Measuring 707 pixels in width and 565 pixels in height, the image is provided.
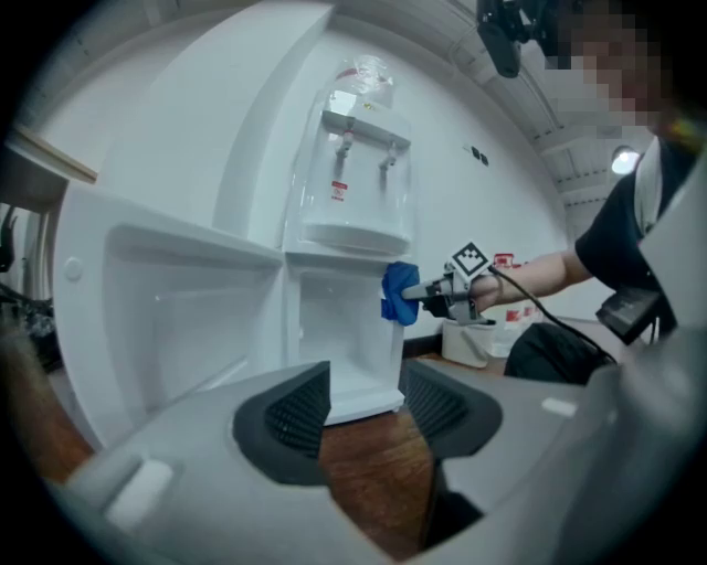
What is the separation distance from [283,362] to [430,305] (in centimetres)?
32.9

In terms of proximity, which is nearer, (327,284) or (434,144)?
(327,284)

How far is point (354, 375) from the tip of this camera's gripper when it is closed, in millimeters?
384

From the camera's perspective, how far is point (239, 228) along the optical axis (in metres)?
0.41

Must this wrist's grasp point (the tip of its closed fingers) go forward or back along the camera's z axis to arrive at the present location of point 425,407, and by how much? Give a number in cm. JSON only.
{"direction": "back", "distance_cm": 3.8}

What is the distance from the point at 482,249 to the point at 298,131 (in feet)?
2.51

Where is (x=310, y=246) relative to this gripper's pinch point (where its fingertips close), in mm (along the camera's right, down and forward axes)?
(-90, -116, 177)

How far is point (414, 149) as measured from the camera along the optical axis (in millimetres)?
373

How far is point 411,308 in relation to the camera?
355mm

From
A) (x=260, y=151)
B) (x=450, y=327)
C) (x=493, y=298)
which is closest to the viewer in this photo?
(x=493, y=298)

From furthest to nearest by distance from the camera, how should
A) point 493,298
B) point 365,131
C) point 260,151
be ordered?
point 260,151 → point 365,131 → point 493,298

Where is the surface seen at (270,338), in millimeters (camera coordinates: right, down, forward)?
(-155, 100, 269)

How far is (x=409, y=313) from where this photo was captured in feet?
1.16

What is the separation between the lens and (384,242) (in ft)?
1.06

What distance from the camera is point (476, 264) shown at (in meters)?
0.27

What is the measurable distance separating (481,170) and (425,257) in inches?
36.48

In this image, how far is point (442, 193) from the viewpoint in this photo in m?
0.77

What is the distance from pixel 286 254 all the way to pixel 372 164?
301mm

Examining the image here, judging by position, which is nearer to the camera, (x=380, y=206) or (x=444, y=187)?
(x=380, y=206)

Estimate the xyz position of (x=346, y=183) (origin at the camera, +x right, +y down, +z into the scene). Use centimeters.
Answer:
(-2.4, -21.9, 33.9)

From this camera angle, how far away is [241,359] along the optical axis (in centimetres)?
22.0

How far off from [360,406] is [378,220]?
43.7 cm

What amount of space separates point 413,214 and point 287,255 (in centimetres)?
29.5

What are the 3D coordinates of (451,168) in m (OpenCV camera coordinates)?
(0.557, -0.676, 0.799)

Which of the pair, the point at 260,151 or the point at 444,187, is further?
the point at 444,187

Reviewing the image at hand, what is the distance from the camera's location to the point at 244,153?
1.114 ft

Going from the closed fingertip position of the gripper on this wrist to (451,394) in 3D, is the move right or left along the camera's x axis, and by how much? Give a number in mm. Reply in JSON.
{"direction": "right", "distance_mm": 31}
